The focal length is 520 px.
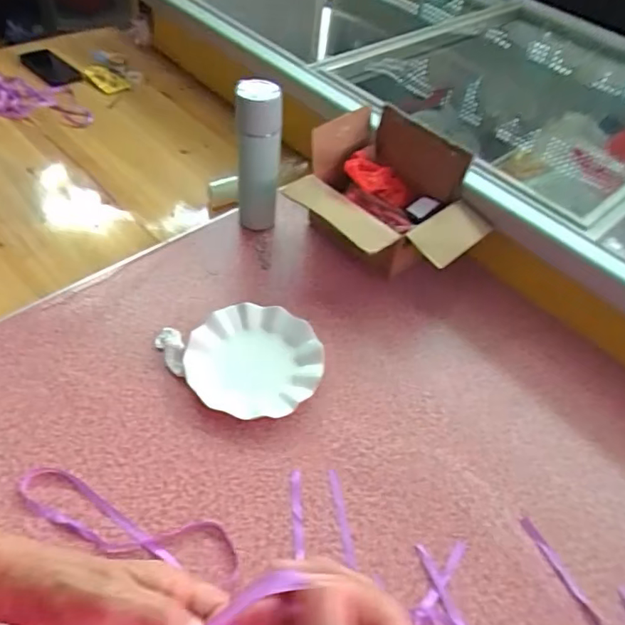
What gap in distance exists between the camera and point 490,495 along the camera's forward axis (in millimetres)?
638

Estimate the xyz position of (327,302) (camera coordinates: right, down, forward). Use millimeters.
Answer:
(23, -15, 818)

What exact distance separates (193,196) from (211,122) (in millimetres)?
262

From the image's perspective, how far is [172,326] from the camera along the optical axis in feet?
2.505

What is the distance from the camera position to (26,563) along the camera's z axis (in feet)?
1.058

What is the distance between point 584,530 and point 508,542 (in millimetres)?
100

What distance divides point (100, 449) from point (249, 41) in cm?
88.9

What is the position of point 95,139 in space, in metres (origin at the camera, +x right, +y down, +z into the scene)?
(-0.468, -0.373, 1.123)

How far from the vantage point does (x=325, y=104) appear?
1.079 m

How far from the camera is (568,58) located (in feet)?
5.690

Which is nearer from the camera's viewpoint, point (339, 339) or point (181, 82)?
point (339, 339)

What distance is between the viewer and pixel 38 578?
0.313 meters

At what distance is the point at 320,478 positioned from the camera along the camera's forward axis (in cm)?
63.6

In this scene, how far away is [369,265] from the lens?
880mm

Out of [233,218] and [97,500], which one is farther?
[233,218]

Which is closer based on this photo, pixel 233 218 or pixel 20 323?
pixel 20 323

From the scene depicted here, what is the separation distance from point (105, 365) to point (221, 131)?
62.0 cm

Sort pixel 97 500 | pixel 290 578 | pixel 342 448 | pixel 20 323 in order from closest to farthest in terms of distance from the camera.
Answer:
pixel 290 578, pixel 97 500, pixel 342 448, pixel 20 323

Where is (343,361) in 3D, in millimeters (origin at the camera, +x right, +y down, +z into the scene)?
(45, 71, 752)

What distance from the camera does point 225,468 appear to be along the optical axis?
63.4 cm

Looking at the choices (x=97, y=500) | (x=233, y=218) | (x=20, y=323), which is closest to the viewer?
(x=97, y=500)

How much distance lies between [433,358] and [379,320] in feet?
0.327

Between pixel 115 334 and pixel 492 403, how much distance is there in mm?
538
